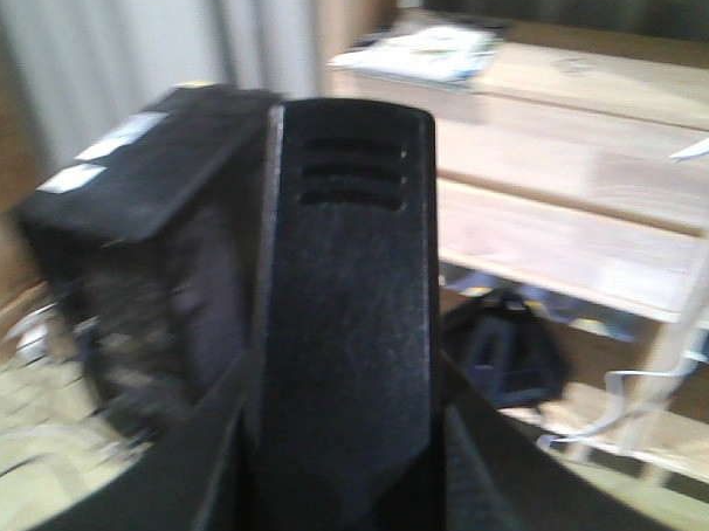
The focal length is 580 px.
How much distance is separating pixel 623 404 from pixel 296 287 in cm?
108.5

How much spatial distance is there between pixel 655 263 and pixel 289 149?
0.868 metres

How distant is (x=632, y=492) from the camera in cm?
111.0

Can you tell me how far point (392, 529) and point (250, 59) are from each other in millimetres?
1259

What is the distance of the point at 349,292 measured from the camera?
0.099 m

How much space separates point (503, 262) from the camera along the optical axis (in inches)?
36.95

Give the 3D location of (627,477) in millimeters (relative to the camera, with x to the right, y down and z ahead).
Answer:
(518, 403, 1134)

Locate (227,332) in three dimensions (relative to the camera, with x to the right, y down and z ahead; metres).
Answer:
(-0.236, 0.125, 1.069)

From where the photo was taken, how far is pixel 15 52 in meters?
1.436

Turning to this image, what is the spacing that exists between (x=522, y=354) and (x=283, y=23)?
0.803 metres

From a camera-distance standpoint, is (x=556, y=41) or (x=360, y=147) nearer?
(x=360, y=147)

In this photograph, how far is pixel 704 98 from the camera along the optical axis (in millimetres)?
751

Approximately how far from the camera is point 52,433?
1.225 meters

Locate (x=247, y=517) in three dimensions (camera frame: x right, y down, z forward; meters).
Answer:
(-0.017, 0.039, 0.091)

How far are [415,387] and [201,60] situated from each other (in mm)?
1306

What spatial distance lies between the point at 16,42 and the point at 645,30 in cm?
141.5

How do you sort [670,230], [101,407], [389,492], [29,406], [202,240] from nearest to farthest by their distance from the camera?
[389,492]
[670,230]
[202,240]
[101,407]
[29,406]

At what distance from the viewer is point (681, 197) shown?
2.534 ft

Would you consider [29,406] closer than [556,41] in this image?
No

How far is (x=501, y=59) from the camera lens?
829mm

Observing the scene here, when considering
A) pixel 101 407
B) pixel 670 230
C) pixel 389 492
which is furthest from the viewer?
pixel 101 407

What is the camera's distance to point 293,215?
0.101 meters

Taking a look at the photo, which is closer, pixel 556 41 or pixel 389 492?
pixel 389 492
